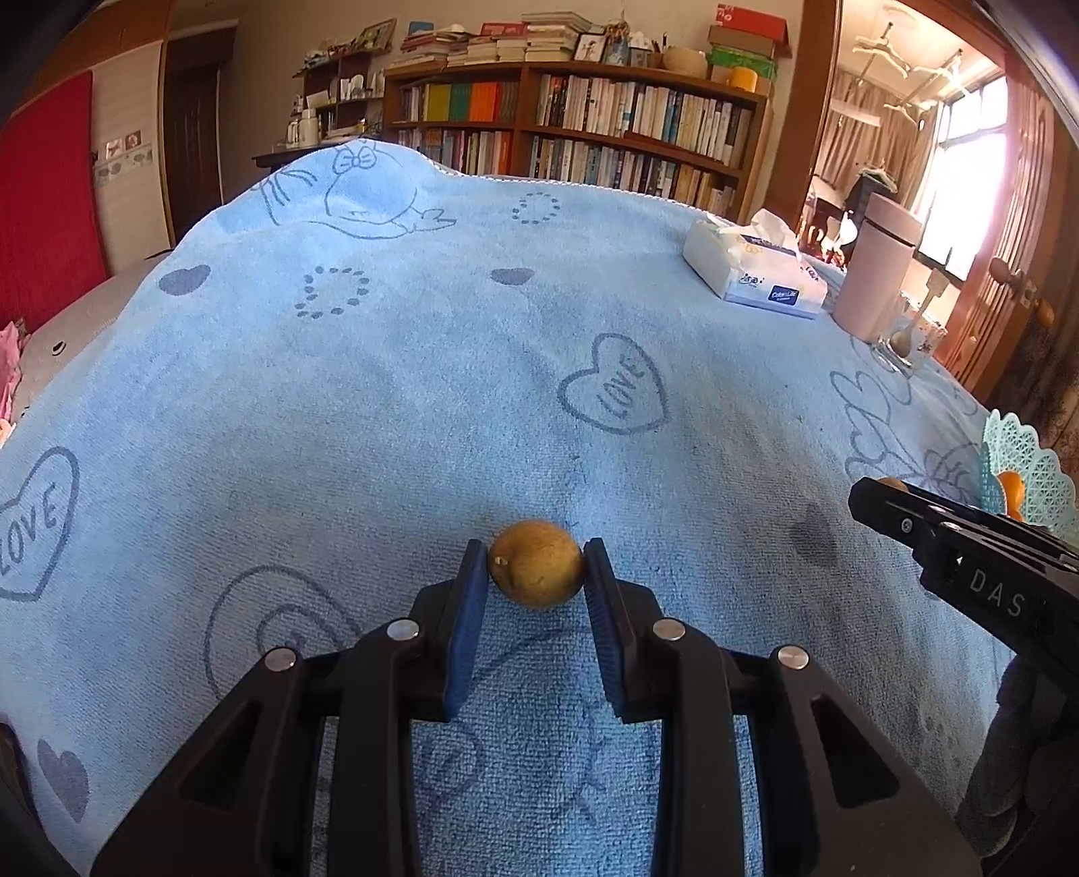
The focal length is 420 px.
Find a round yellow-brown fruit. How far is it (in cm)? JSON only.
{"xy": [533, 561], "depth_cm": 10.9}
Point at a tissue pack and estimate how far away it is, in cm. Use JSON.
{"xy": [747, 269], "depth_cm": 28.9}
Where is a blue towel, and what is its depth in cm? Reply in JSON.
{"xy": [384, 360], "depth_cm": 19.8}
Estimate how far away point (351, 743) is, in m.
0.046
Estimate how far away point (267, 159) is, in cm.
170.2
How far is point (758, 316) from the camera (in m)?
0.302
